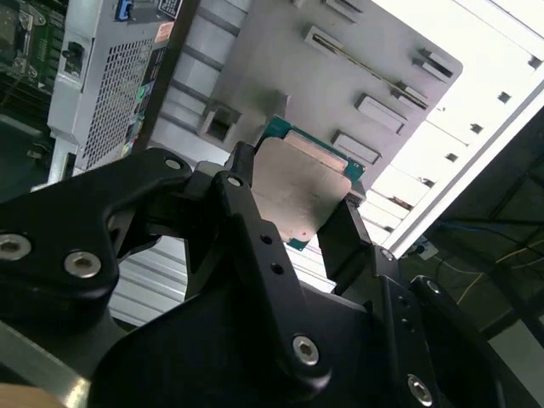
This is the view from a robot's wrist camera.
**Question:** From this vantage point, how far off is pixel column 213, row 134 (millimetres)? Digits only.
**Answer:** 357

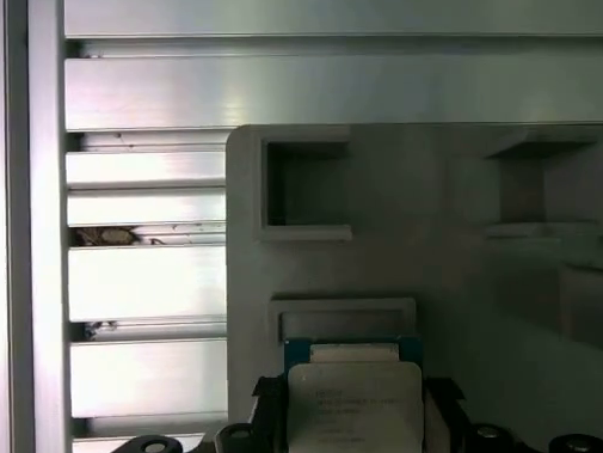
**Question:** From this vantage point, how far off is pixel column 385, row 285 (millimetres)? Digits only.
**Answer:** 196

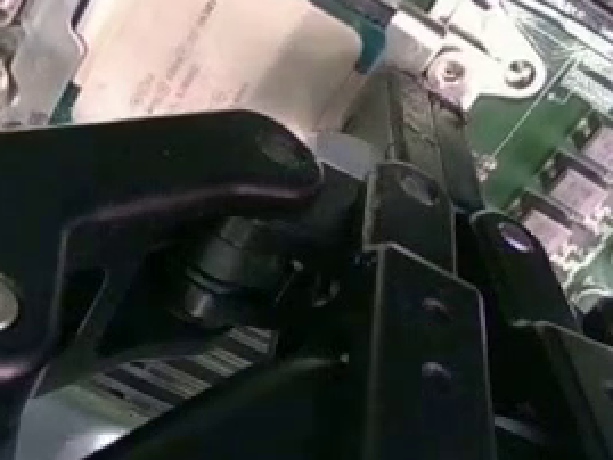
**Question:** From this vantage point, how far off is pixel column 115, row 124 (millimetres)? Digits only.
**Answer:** 100

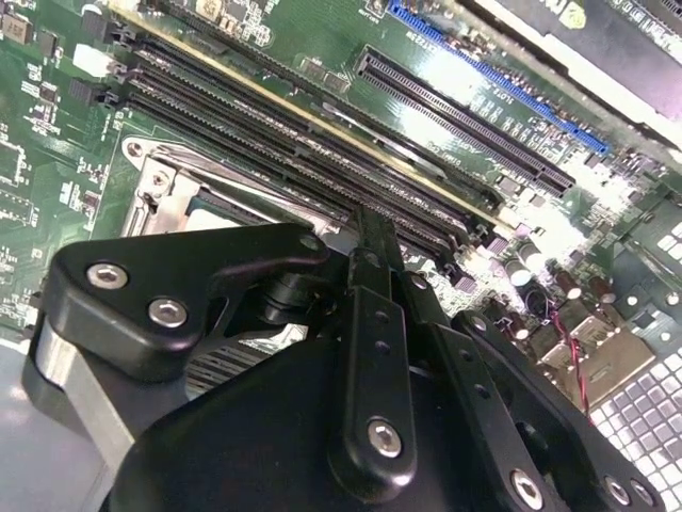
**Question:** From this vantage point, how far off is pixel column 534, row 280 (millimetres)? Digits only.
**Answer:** 191

